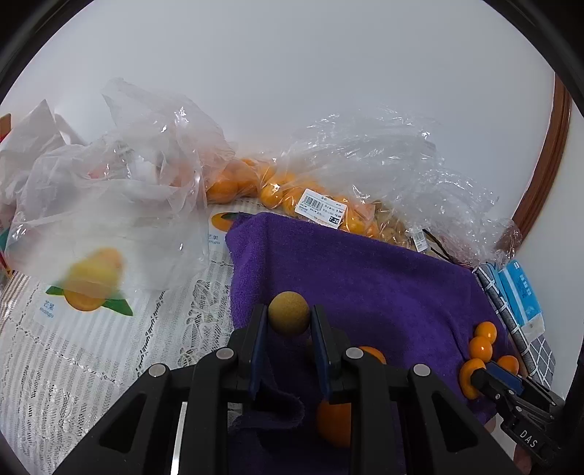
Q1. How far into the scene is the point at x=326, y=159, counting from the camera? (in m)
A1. 0.298

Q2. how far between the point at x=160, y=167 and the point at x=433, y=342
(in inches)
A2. 11.9

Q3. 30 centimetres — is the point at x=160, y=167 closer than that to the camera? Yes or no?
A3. yes

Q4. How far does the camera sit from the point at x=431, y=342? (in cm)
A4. 18.0

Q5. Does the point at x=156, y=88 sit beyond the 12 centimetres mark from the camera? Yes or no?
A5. yes

